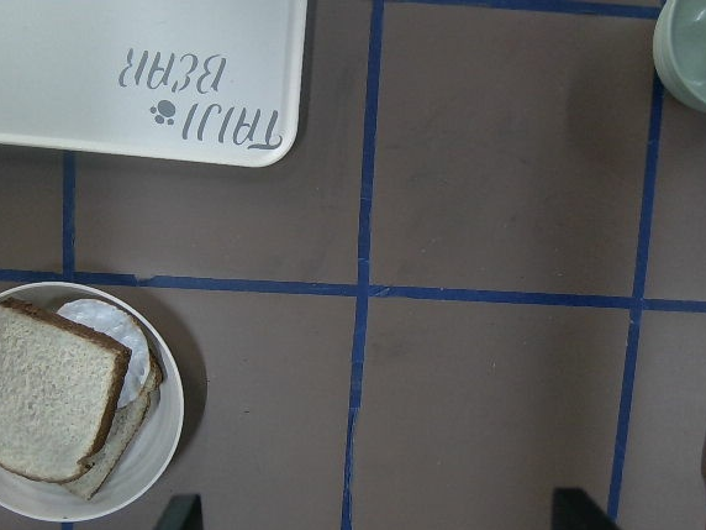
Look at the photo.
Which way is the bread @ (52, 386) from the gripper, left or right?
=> Left
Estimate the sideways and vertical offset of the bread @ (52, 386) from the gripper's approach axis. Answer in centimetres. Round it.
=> Left: 23 cm, down: 4 cm
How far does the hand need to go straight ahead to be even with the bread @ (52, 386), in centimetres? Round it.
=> About 28 cm
